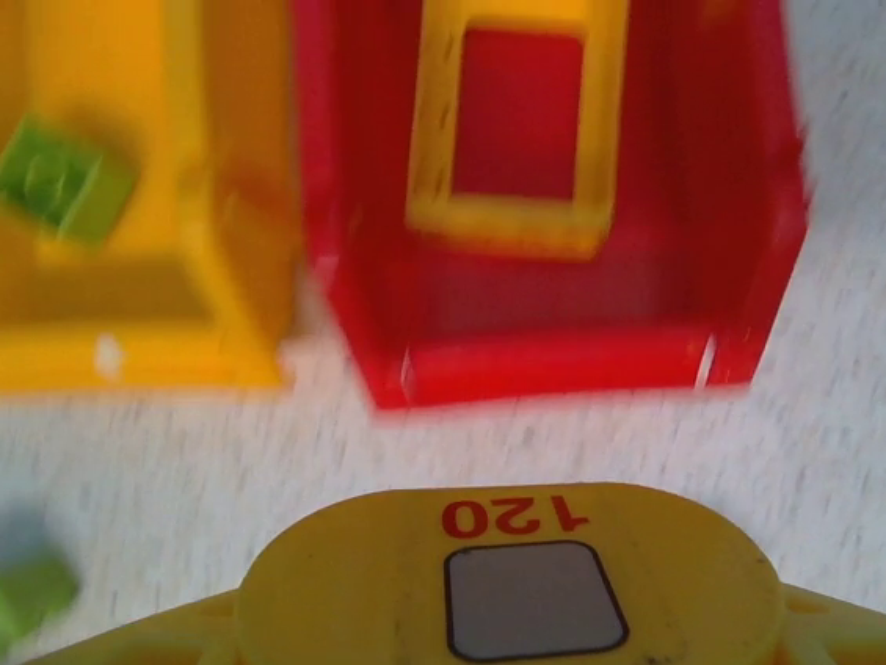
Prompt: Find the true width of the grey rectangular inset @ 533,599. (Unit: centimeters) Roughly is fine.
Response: 2 cm.

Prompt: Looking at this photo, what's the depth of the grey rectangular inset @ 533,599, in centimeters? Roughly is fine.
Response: 7 cm.

